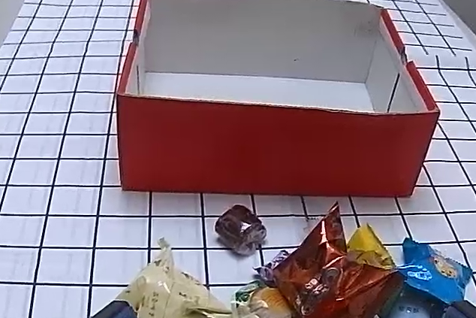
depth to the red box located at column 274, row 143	485 mm
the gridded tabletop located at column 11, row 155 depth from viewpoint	520 mm
